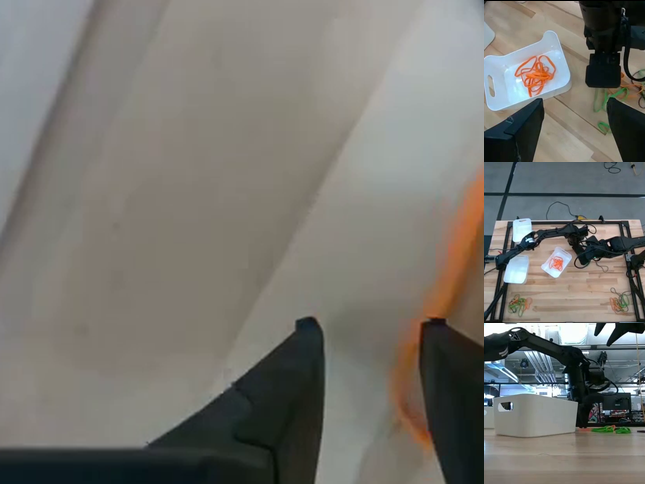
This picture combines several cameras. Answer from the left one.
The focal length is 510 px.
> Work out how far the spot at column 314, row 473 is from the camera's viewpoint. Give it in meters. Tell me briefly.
The spot at column 314, row 473 sits about 0.087 meters away.
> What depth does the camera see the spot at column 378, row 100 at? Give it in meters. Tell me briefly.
I'd estimate 0.102 meters.
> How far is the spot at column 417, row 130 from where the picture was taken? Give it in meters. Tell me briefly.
Around 0.102 meters.
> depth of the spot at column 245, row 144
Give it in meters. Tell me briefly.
Roughly 0.107 meters from the viewpoint.
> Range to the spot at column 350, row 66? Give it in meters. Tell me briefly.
Around 0.101 meters.
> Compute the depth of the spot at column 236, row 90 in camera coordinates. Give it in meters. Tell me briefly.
I'd say 0.105 meters.
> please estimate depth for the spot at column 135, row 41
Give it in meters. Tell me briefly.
About 0.105 meters from the camera.
